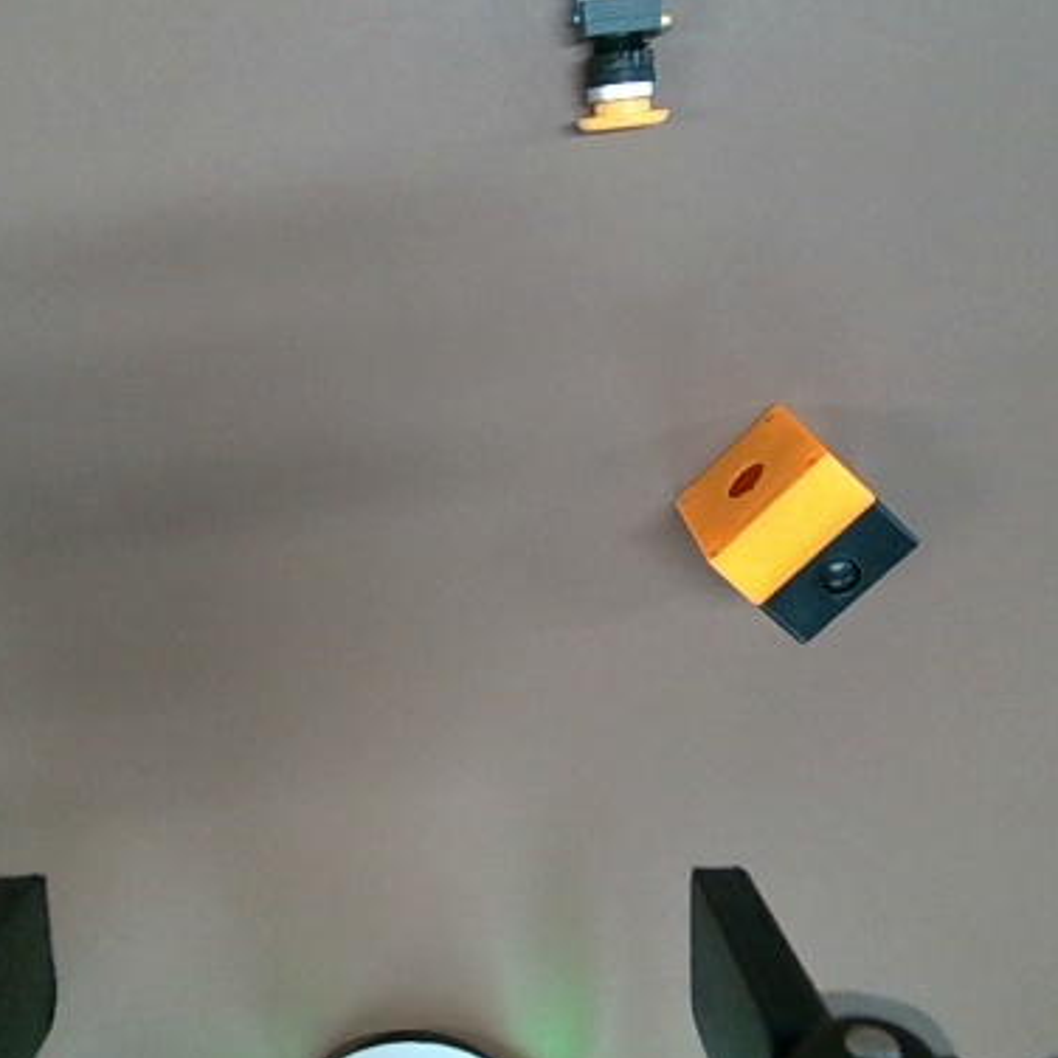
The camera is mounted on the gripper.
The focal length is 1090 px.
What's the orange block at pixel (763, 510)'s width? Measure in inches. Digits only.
3
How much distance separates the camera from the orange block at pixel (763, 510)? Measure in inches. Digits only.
19
